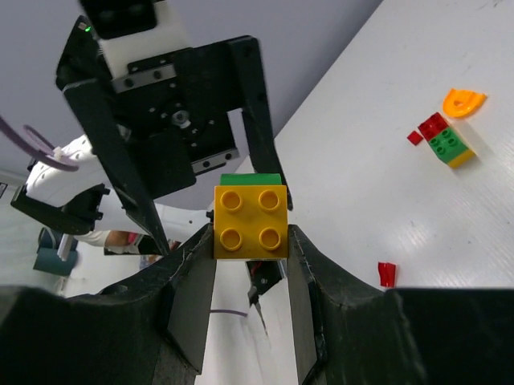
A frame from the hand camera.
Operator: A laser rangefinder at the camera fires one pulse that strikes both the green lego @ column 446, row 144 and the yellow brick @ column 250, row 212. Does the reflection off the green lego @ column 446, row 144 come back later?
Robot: yes
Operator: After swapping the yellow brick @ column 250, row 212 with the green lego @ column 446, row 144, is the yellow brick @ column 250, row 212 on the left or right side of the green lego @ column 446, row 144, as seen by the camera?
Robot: right
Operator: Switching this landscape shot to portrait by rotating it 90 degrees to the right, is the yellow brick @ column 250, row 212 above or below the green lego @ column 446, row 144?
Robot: above
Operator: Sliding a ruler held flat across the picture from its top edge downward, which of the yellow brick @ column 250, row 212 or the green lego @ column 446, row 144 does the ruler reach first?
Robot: the green lego
